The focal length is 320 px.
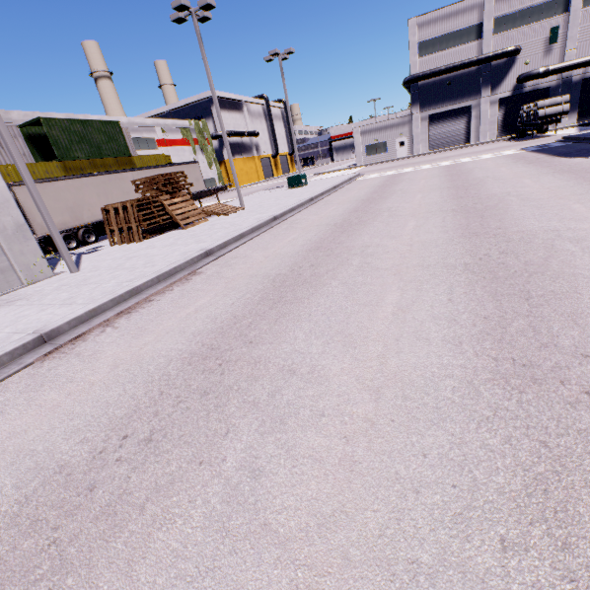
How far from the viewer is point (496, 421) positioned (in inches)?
98.0

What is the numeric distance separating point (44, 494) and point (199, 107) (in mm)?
66629

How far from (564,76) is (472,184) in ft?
123

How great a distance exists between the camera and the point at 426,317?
4184 millimetres

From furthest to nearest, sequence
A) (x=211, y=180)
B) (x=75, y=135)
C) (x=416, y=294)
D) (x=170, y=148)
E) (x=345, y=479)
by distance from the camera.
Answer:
(x=211, y=180)
(x=170, y=148)
(x=75, y=135)
(x=416, y=294)
(x=345, y=479)

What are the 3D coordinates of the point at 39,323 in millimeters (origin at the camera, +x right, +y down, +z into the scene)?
(-5088, 566, 6421)

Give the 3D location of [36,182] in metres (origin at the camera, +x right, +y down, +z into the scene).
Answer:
(-13.78, -6.01, 17.33)

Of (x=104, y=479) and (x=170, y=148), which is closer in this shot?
(x=104, y=479)

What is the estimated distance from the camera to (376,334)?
4.03 m

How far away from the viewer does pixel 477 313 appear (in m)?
4.02

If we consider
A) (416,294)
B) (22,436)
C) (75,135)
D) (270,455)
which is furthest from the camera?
(75,135)

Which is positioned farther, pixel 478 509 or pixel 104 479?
pixel 104 479

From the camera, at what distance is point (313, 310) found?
5079 millimetres

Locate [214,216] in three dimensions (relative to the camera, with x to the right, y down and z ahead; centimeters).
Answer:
(-471, -461, 1885)

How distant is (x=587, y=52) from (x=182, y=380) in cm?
5247

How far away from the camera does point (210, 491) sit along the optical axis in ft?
8.01

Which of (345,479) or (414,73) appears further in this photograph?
(414,73)

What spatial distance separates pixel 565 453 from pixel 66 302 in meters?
9.03

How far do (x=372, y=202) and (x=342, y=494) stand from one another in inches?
524

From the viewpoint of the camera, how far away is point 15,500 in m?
2.76

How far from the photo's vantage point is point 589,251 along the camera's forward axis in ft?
16.6

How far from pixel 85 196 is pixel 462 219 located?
2094 centimetres

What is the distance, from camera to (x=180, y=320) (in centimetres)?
581
